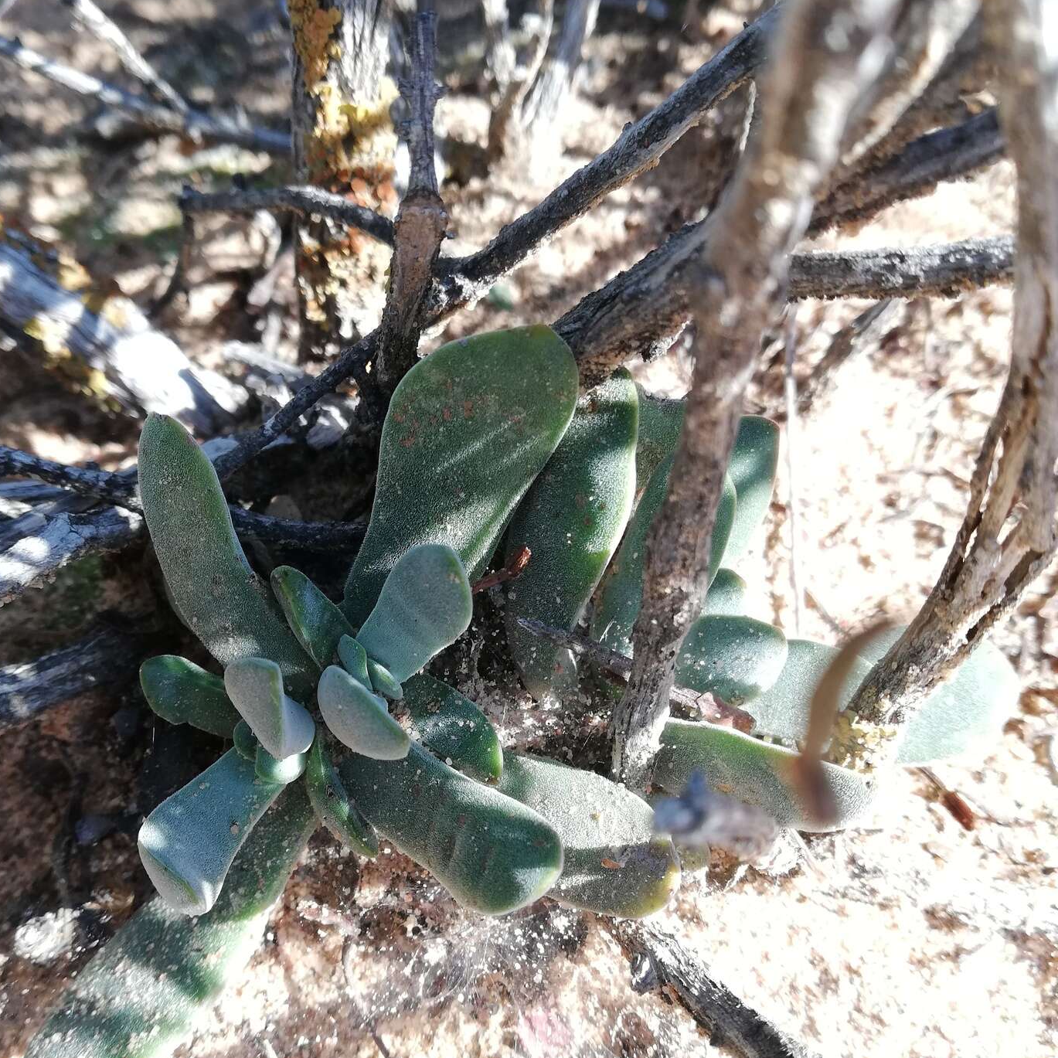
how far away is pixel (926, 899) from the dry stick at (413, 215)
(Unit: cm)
~22.8 centimetres
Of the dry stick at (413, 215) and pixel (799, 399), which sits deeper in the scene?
pixel (799, 399)
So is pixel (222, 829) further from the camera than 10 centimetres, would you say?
yes
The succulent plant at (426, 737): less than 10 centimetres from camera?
no
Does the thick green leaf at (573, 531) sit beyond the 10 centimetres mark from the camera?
yes
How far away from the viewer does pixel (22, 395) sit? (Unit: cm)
~46.0 centimetres
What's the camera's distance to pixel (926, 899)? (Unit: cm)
~32.6 centimetres
